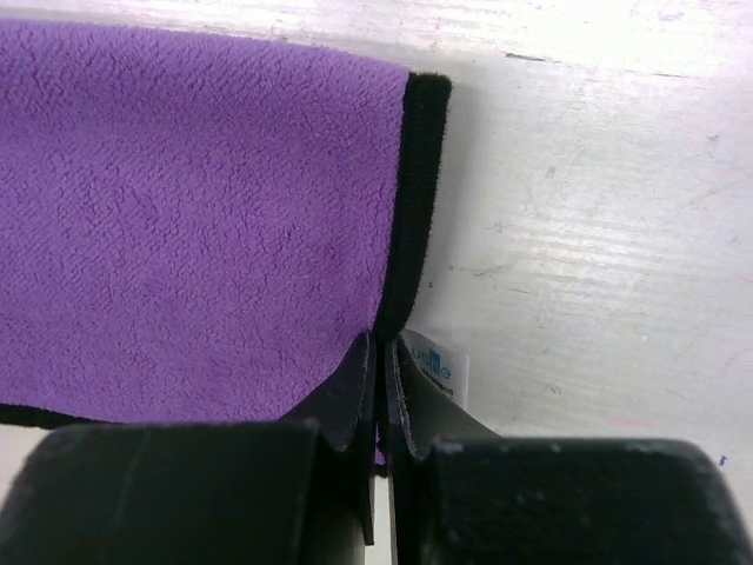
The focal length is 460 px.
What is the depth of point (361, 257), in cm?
13.3
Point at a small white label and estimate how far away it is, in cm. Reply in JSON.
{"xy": [442, 364], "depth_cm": 15.1}
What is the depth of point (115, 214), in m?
0.14
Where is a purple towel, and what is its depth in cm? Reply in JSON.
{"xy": [200, 212], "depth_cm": 13.8}
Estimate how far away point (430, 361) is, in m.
0.15
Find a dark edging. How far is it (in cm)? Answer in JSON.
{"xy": [427, 91], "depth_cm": 11.0}
